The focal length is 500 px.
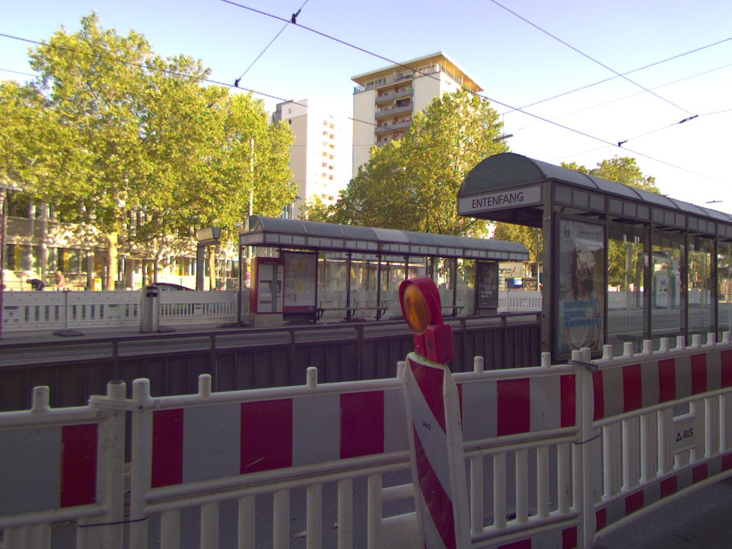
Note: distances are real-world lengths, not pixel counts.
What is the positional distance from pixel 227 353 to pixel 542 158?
21.7ft

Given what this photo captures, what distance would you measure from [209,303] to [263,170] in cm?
2584

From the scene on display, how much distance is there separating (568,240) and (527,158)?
1205 millimetres

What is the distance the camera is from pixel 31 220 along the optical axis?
36.1 m

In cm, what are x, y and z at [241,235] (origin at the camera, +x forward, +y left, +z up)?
(1426, 359, 109)

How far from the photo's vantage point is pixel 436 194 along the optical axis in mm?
42739

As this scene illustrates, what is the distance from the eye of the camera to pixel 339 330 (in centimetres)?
1406

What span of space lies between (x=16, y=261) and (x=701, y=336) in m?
42.6

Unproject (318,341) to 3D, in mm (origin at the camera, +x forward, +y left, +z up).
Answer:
(4463, 421, -578)

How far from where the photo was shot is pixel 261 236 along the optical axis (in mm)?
13320

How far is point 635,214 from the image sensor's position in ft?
25.9

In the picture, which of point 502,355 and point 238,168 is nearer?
point 502,355

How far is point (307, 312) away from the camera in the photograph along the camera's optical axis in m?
16.1

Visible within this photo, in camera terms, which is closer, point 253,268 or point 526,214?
point 526,214

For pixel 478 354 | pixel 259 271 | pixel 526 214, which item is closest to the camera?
pixel 478 354

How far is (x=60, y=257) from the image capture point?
3857 cm

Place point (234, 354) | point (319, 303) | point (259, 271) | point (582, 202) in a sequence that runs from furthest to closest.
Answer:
point (319, 303) > point (259, 271) > point (234, 354) > point (582, 202)

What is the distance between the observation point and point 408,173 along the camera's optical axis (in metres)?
52.6

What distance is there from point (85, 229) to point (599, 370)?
41.9 meters

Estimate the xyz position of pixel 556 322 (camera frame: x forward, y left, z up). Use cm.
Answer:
(661, -251, -61)

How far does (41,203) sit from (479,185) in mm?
39409

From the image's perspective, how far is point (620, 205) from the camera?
7.63 m

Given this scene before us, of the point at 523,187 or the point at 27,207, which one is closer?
the point at 523,187
